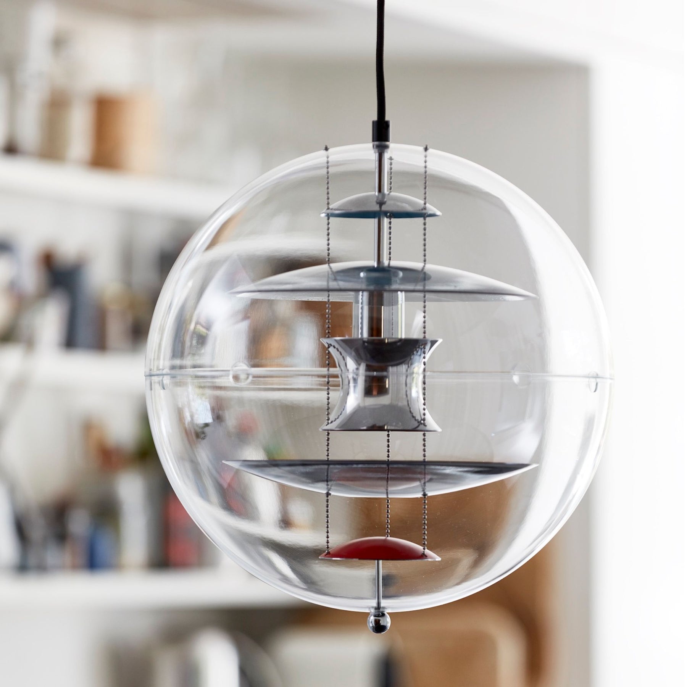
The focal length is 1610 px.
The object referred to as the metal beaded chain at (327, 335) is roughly 0.35 m long.
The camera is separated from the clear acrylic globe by 1.37 m.
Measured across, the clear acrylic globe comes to 0.40 m.
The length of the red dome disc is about 0.10 m.
